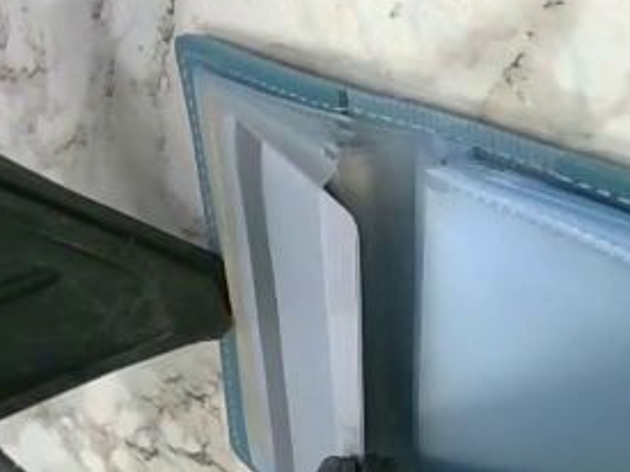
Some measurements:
The spot at pixel (x=193, y=115) is further than the spot at pixel (x=571, y=104) by how much? Answer in a sentence.
=> The additional distance from the camera to the spot at pixel (x=193, y=115), beyond the spot at pixel (x=571, y=104), is 3.2in.
quick check: the spot at pixel (x=429, y=145) or the spot at pixel (x=282, y=399) closer to cam? Answer in a sentence.
=> Depth-wise, of the spot at pixel (x=429, y=145) and the spot at pixel (x=282, y=399), the nearer is the spot at pixel (x=429, y=145).
What's the distance from my viewpoint to the spot at pixel (x=459, y=56)? Answer in a sentence.
=> From the lens, the spot at pixel (x=459, y=56) is about 5.1in away.
What's the distance from my viewpoint to the spot at pixel (x=534, y=97)? Answer in a sentence.
=> The distance from the camera to the spot at pixel (x=534, y=97) is 4.7in.
Compute the depth of the spot at pixel (x=223, y=239) in camera coordinates. Answer in a sentence.
=> The spot at pixel (x=223, y=239) is at a depth of 7.6in.
distance from the spot at pixel (x=193, y=115) to the spot at pixel (x=429, y=145)? Answer in a sentence.
=> Measured in 3D, the distance from the spot at pixel (x=193, y=115) to the spot at pixel (x=429, y=145) is 3.0in.
How far are the spot at pixel (x=223, y=239) and the spot at pixel (x=534, y=97) from each other? Answer in a sentence.
=> The direct distance between the spot at pixel (x=223, y=239) and the spot at pixel (x=534, y=97) works out to 3.5in.
Distance of the spot at pixel (x=571, y=104) relative to the spot at pixel (x=459, y=56)? Answer in a sentence.
=> The distance separating the spot at pixel (x=459, y=56) and the spot at pixel (x=571, y=104) is roughly 0.8in.
